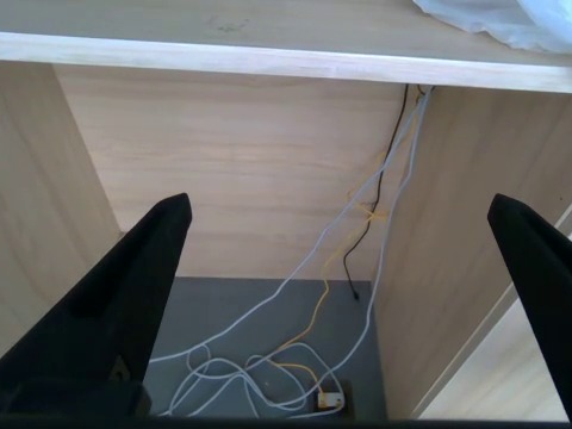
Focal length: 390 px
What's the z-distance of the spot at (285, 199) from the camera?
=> Looks like 1036 millimetres.
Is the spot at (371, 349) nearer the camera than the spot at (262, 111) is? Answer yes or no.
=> no
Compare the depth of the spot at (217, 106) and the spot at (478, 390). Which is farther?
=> That would be the spot at (217, 106).
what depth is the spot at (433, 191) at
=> Around 761 millimetres.
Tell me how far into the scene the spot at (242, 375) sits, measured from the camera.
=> I'd estimate 1082 millimetres.
